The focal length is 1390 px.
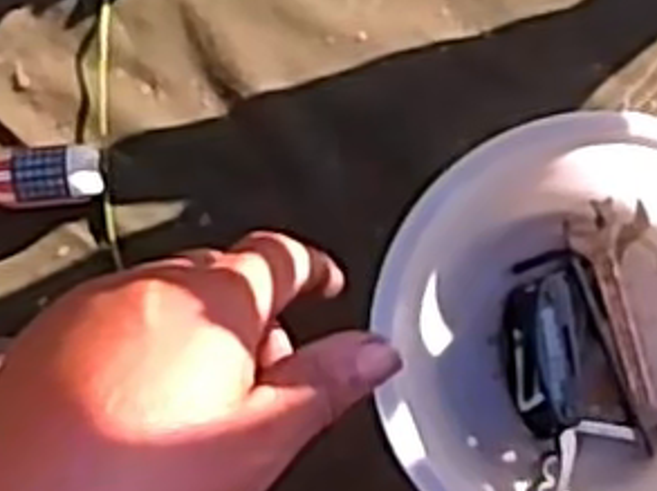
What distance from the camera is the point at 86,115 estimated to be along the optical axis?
841mm

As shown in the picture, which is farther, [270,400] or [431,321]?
[431,321]

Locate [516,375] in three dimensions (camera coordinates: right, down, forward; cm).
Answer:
(11.2, 7.7, 82.1)

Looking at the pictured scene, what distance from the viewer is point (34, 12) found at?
0.84 m

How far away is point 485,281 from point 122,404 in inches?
18.12

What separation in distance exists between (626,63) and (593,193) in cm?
9.1

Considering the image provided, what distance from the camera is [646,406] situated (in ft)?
2.72

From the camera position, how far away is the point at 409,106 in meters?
0.84

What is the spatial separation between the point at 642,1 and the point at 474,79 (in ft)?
0.37

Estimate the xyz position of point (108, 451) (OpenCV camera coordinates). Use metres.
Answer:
(-0.059, 0.055, 0.368)

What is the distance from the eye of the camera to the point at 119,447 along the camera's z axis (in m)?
0.37

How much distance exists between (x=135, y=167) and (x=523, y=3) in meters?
0.25

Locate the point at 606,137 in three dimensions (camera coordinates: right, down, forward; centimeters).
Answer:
(15.3, -5.9, 77.1)

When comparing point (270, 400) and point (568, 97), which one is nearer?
point (270, 400)

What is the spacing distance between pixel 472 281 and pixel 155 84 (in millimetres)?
224

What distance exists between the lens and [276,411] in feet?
1.33

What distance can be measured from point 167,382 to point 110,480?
3.4cm

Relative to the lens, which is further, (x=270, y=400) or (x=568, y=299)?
(x=568, y=299)

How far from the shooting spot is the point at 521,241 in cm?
81.0

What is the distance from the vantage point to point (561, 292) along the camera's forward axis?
0.82m

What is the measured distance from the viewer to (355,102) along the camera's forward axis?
83.8 centimetres
